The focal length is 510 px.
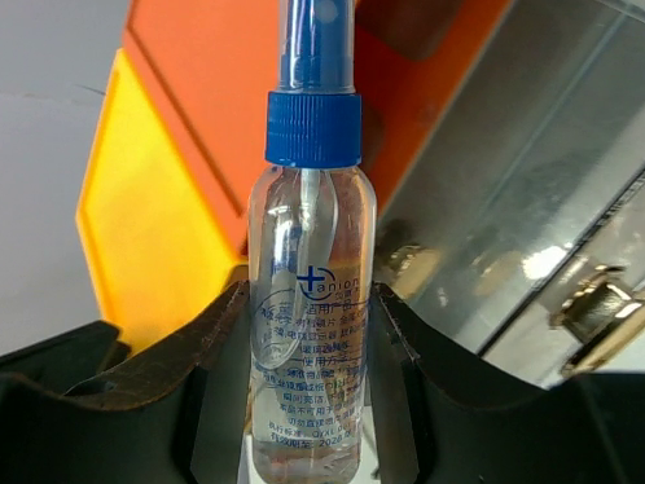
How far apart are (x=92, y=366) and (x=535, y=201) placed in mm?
274

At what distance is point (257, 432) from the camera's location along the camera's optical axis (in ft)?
0.45

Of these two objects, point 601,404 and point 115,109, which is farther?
point 115,109

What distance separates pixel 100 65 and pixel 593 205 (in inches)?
21.86

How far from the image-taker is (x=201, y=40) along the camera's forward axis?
26.6cm

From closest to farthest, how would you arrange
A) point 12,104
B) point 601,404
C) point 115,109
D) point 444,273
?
point 601,404 < point 444,273 < point 115,109 < point 12,104

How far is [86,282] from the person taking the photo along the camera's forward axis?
2.028 feet

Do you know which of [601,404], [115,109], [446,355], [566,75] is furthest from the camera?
[115,109]

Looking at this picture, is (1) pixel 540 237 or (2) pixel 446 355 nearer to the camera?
(2) pixel 446 355

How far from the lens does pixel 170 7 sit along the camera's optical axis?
303 mm

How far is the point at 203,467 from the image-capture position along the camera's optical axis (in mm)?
83

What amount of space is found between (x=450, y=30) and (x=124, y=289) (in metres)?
0.26

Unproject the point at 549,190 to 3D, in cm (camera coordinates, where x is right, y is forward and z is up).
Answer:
(14.5, 32.7, 3.3)

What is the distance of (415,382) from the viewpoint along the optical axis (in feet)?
0.26

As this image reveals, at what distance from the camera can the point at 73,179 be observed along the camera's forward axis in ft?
2.08

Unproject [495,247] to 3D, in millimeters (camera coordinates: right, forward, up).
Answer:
(116, 345, -4)

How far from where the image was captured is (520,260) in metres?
0.37

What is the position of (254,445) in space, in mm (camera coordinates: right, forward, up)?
(-19, 142, -56)

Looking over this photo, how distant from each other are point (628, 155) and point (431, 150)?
0.15 metres

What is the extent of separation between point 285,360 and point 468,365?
5.4 cm

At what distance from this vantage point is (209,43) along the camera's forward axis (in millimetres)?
259

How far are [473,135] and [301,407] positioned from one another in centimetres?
17.6
